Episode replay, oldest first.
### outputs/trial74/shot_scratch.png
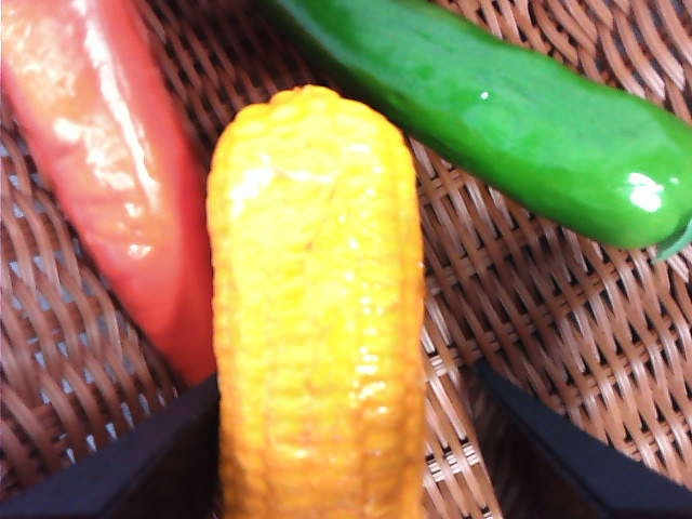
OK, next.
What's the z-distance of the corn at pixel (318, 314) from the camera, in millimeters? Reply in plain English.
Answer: Depth: 92 mm.
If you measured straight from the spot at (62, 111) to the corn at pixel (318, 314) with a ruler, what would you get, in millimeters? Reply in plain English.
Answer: It's about 67 mm.
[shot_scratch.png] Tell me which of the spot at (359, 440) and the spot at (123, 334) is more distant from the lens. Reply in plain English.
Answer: The spot at (123, 334), by depth.
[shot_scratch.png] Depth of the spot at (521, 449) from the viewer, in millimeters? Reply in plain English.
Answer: 91 mm, roughly.
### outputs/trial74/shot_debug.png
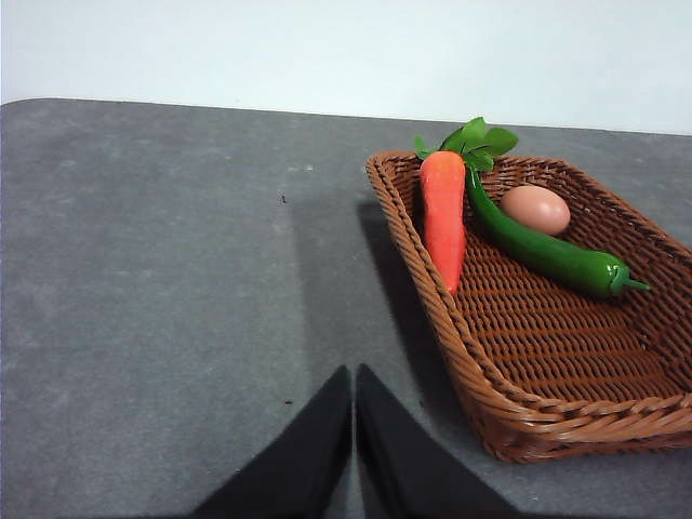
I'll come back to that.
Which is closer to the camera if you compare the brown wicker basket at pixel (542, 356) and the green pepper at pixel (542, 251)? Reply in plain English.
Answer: I'd say the brown wicker basket.
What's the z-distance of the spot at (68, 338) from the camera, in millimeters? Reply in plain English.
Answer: Its depth is about 297 mm.
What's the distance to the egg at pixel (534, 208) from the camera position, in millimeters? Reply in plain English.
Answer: About 418 mm from the camera.
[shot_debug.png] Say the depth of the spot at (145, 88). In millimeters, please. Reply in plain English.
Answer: Depth: 682 mm.
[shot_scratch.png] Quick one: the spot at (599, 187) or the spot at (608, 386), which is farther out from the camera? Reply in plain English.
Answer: The spot at (608, 386) lies farther out.
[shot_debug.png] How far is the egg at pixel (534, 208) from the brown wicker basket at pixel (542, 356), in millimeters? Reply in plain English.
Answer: They're about 157 mm apart.
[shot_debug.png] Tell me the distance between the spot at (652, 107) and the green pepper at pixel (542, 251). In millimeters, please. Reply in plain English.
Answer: Looks like 602 mm.
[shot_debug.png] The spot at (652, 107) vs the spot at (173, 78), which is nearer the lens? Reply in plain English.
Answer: The closer one is the spot at (173, 78).
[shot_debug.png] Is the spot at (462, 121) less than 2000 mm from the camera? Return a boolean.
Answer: true
